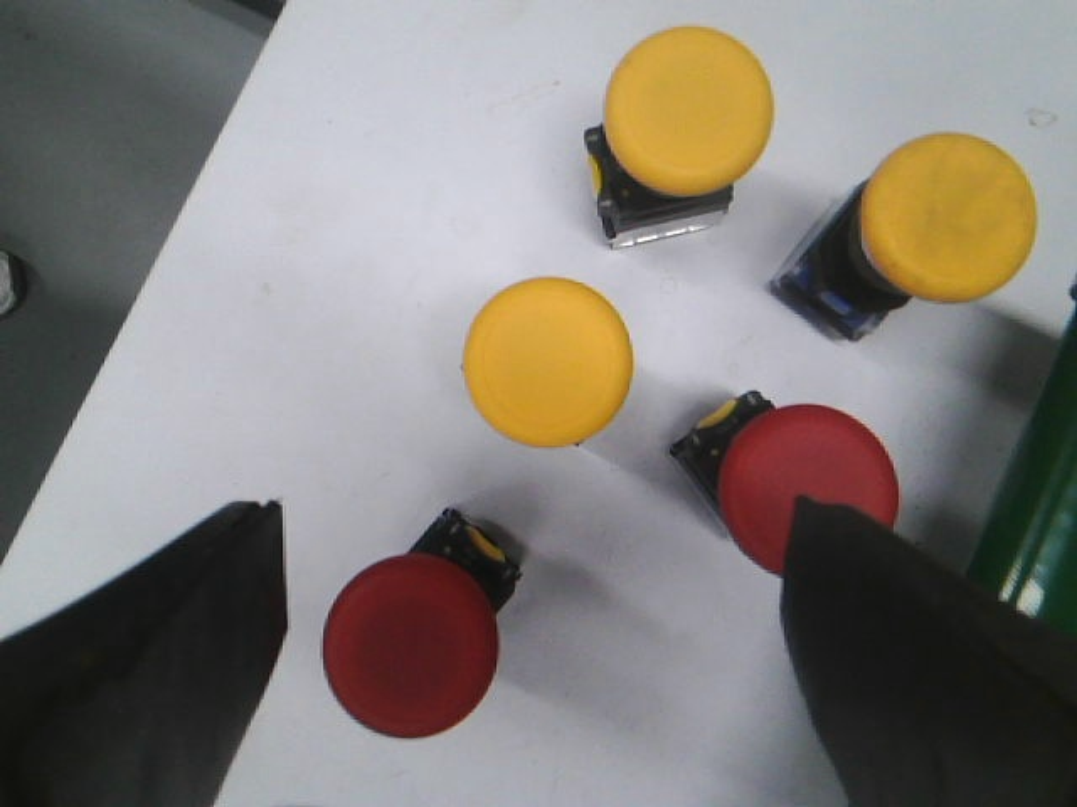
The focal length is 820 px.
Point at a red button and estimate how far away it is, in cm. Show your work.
Location: (409, 646)
Edge pixels: (410, 553), (410, 737)
Apparent size = 737 − 553 = 184 px
Actual size ≈ 3.9 cm
Distance = focal length × actual size / apparent size = 820 × 3.9 / 184 = 17.4 cm
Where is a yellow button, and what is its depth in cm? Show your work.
Location: (547, 353)
Edge pixels: (548, 278), (548, 446)
Apparent size = 446 − 278 = 168 px
Actual size ≈ 3.8 cm
Distance = focal length × actual size / apparent size = 820 × 3.8 / 168 = 18.5 cm
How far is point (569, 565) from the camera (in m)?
0.256
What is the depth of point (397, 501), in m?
0.258
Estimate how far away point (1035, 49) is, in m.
0.265
